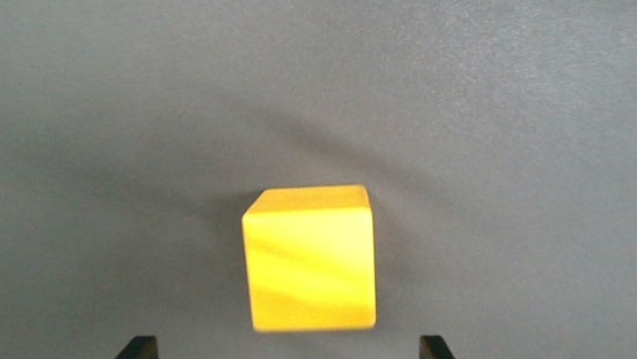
Range to the block? 179 millimeters
What's the minimum gripper opening that fits around the block? 52 millimeters
